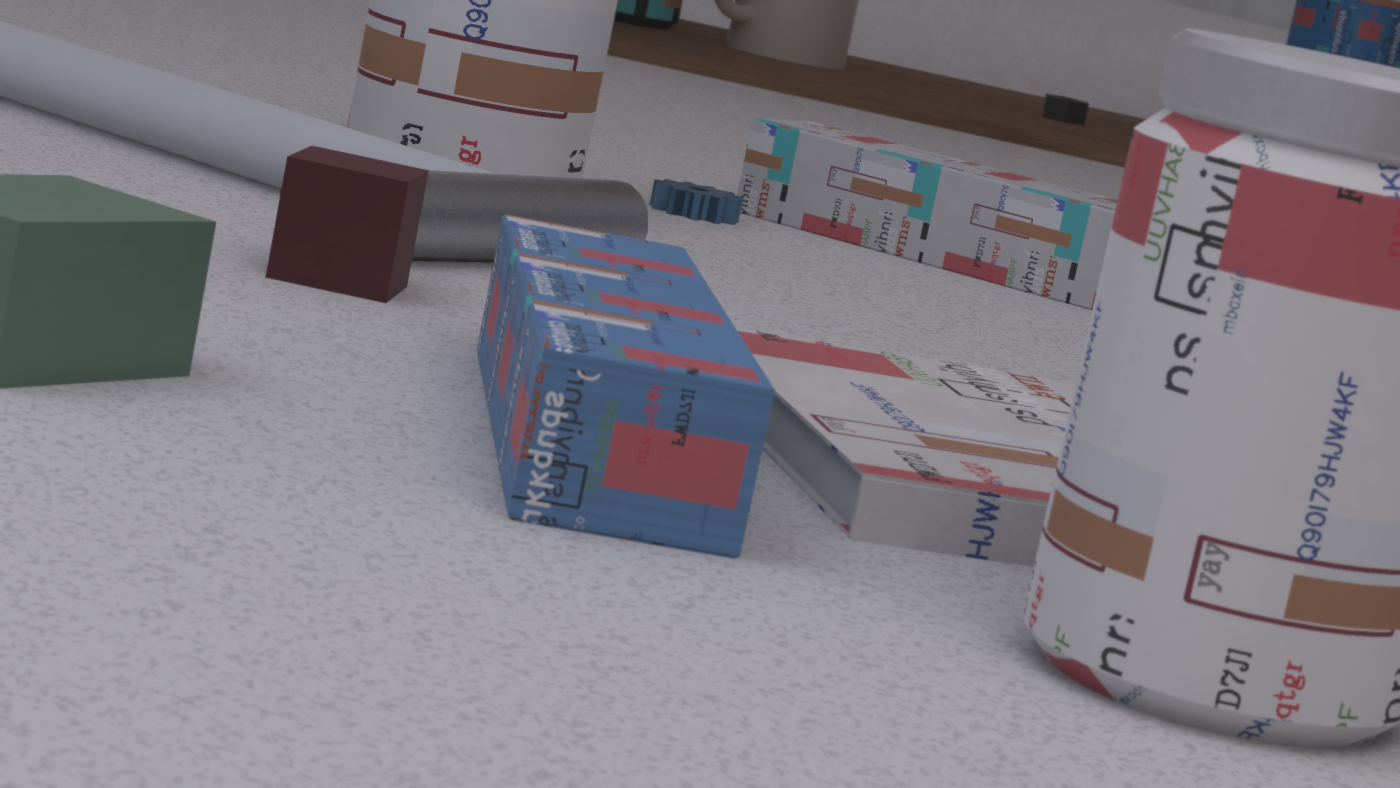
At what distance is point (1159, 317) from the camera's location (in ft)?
1.88

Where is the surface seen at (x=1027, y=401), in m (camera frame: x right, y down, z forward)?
(0.084, 0.002, 0.810)

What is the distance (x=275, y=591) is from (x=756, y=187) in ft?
2.20

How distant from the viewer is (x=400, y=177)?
0.85m

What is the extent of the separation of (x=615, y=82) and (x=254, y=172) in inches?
25.63

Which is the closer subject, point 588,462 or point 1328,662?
point 1328,662

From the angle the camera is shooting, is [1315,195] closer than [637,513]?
Yes

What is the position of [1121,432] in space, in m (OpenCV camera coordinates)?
(0.078, 0.007, 0.578)

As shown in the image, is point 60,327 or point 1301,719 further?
point 60,327

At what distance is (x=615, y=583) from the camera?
596 millimetres

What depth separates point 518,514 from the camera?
629 mm

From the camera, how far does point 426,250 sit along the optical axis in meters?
0.92

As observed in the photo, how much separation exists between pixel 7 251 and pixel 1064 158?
116.0 cm

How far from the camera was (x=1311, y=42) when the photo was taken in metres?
1.94

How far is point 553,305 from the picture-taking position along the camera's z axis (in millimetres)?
671

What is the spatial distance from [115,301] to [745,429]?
0.14 metres

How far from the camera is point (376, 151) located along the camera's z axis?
38.54 inches

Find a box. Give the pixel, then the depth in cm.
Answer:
[928, 208], 116.1 cm
